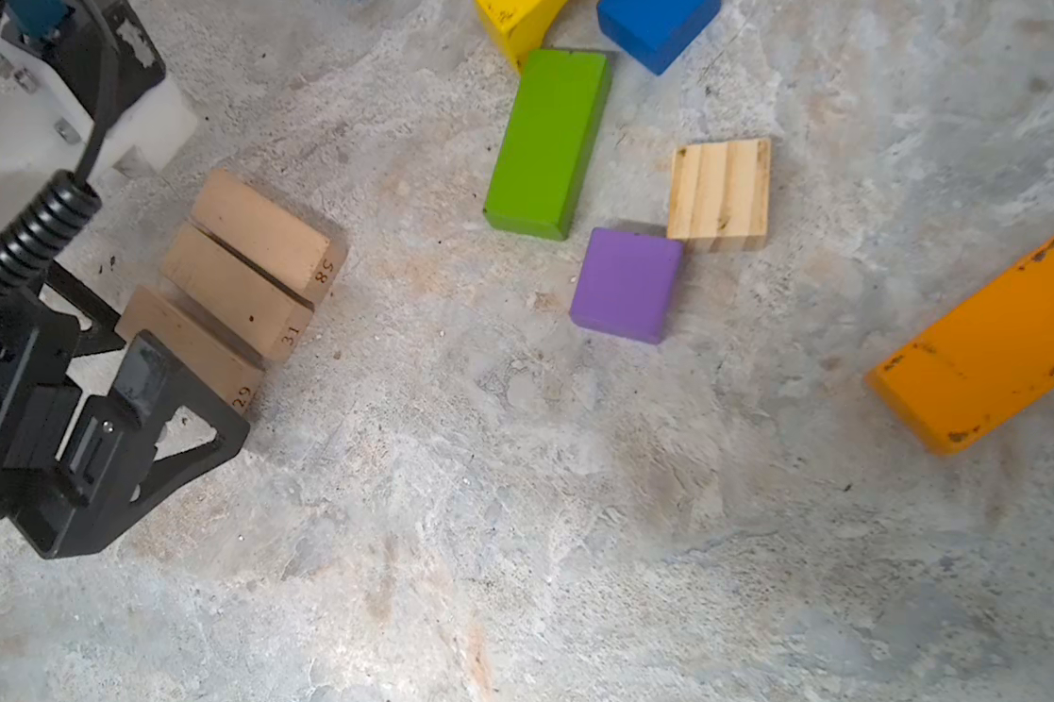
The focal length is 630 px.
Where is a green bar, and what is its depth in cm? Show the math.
Position in the image: (559, 103)
Endpoints: (508, 129), (590, 151)
Size in pixels = √((590 - 508)² + (151 - 129)²) = 85 px
Real size ≈ 3.1 cm
Distance from the camera = focal length × real size / size in pixels = 630 × 3.1 / 85 = 23.0 cm
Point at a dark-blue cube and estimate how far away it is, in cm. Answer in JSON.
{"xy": [660, 1], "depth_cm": 21.6}
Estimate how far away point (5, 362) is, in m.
0.18
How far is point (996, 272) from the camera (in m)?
0.18
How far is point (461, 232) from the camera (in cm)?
25.1
